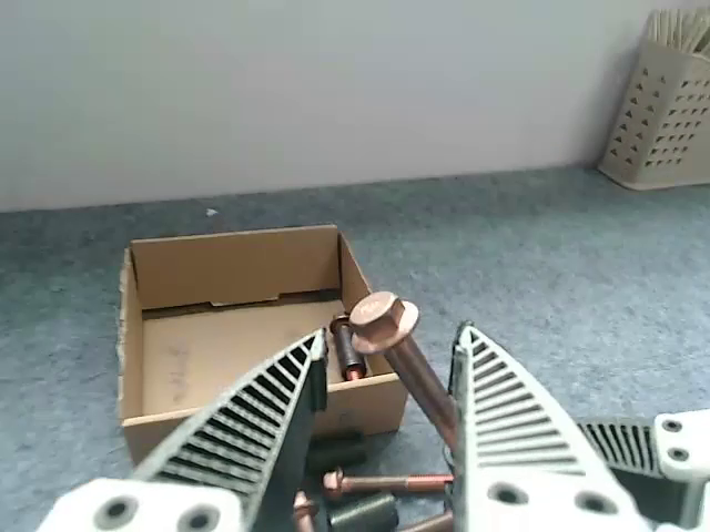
Prompt: Please give distance of the point at <371, 147> from the beige perforated holder seen at <666, 100>.
A. 12.9 inches
B. 6.5 inches
C. 25.5 inches
D. 3.3 inches
Response: A

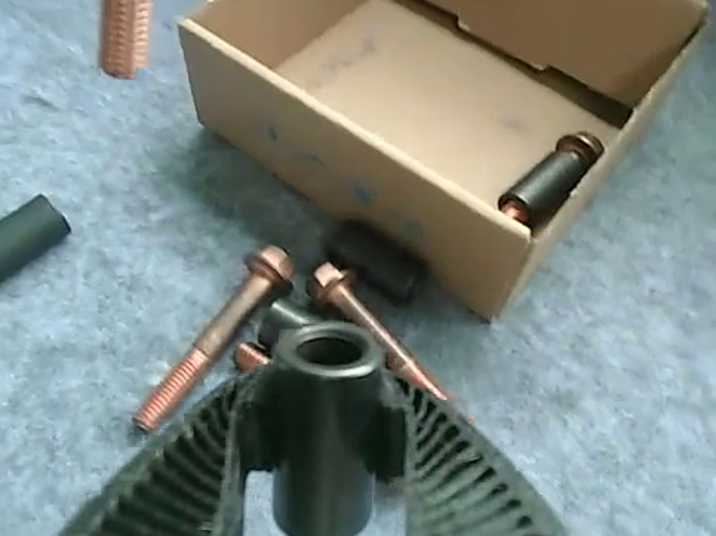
Prompt: Please give distance of the point at <537, 344> from the black sleeve seen at <320, 421>.
A. 5.7 inches
B. 11.8 inches
Response: A

